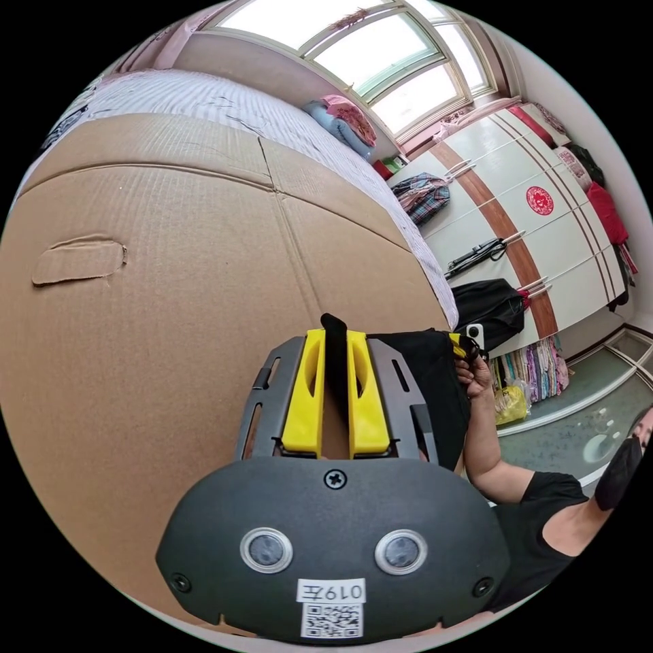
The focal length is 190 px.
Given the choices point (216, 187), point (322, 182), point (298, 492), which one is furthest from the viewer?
point (322, 182)

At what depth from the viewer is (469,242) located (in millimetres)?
1960

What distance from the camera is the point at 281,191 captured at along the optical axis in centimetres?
34.7

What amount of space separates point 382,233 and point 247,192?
22.08 inches

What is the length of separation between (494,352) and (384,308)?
2466 millimetres

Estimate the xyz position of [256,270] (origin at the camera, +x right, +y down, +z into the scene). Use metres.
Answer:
(-0.099, -0.083, 0.242)

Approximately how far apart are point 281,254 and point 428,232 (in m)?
2.81

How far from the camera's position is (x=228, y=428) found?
15.6cm

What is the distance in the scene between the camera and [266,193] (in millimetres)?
312

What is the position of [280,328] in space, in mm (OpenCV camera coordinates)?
(-63, -4, 238)

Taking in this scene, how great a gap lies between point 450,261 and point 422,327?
90.75 inches

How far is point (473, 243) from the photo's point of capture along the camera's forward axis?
192.5 cm

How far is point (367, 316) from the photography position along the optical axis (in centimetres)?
37.6

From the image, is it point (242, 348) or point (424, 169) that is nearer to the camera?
point (242, 348)

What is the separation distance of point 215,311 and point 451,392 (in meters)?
0.53

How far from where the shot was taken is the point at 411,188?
6.838 feet

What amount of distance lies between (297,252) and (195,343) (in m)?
0.22

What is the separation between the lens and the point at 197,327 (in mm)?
169

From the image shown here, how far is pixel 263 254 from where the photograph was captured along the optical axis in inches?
10.20

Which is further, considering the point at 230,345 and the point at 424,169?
the point at 424,169

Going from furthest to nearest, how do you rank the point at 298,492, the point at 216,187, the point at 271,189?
the point at 271,189
the point at 216,187
the point at 298,492

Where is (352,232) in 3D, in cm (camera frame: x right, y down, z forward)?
(6.4, -27.6, 49.6)

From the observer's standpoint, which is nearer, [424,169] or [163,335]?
[163,335]
